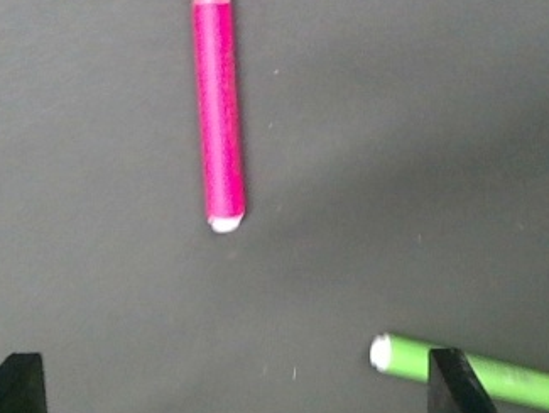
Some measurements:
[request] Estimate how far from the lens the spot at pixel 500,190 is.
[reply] Approx. 303 mm
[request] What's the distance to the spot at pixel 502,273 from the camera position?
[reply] Approx. 315 mm
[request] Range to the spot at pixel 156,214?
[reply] Approx. 297 mm
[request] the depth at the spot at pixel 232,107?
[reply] Approx. 279 mm
